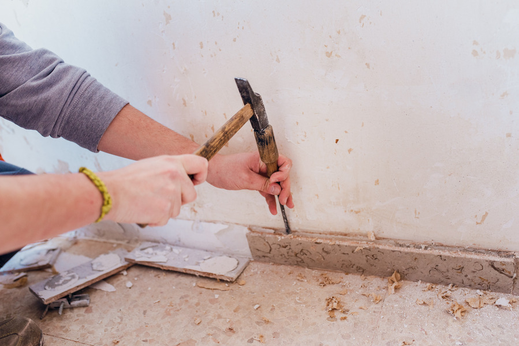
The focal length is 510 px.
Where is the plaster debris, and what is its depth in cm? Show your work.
Pixel: (219, 264)
Opposite edges: (200, 266), (237, 263)
Span in the image = √((237 − 200)² + (266 − 263)²) = 37 px
Physical span ≈ 7.8 cm
Distance = focal length × physical span ÷ span in the image = 510 × 7.8 ÷ 37 = 107.5 cm
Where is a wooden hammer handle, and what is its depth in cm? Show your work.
Pixel: (223, 138)
Opposite edges: (138, 223), (252, 111)
Span in the image = √((252 − 138)² + (223 − 111)²) = 160 px
Physical span ≈ 23.7 cm
Distance = focal length × physical span ÷ span in the image = 510 × 23.7 ÷ 160 = 75.5 cm
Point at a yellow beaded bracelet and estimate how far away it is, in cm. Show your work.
Pixel: (101, 190)
Opposite edges: (85, 167), (108, 211)
Span in the image = √((108 − 85)² + (211 − 167)²) = 50 px
Physical span ≈ 6.1 cm
Distance = focal length × physical span ÷ span in the image = 510 × 6.1 ÷ 50 = 62.2 cm
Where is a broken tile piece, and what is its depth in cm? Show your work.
Pixel: (188, 260)
Opposite edges: (129, 253), (243, 268)
Span in the image = √((243 − 129)² + (268 − 253)²) = 115 px
Physical span ≈ 24.7 cm
Distance = focal length × physical span ÷ span in the image = 510 × 24.7 ÷ 115 = 109.5 cm
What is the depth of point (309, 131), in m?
0.88
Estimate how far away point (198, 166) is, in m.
0.69
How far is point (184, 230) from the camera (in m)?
1.13
